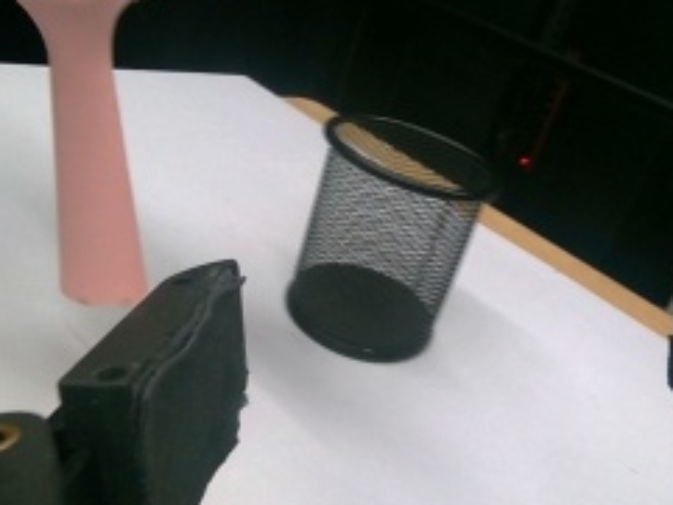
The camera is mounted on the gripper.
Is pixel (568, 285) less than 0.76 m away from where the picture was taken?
Yes

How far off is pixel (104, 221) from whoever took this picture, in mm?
223 mm

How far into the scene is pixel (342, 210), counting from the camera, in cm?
28 cm

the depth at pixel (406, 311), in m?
0.29 m

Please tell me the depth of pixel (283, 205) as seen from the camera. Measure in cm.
43 cm

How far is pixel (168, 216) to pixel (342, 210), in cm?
14 cm

